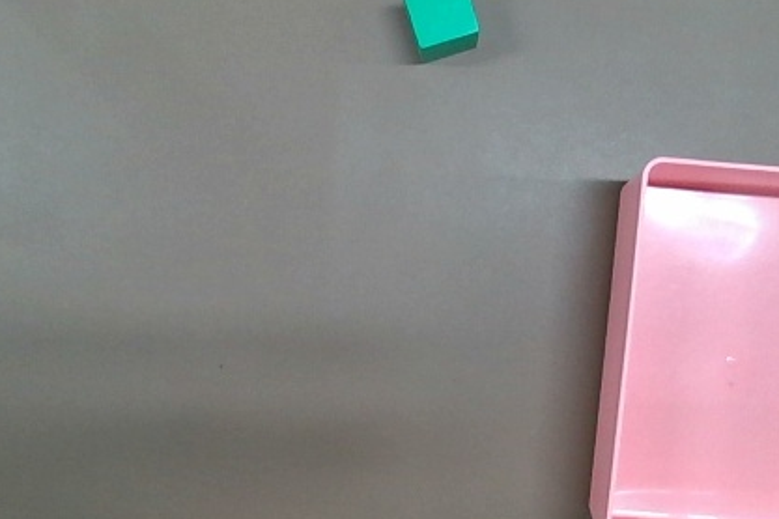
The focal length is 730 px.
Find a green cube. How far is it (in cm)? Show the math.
Location: (438, 2)
Endpoints: (412, 24), (473, 7)
Apparent size = √((473 − 412)² + (24 − 7)²) = 63 px
Actual size ≈ 4.9 cm
Distance = focal length × actual size ÷ apparent size = 730 × 4.9 ÷ 63 = 56.8 cm
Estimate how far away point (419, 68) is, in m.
0.61
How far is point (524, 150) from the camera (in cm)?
61.8
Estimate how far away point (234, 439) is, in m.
0.65
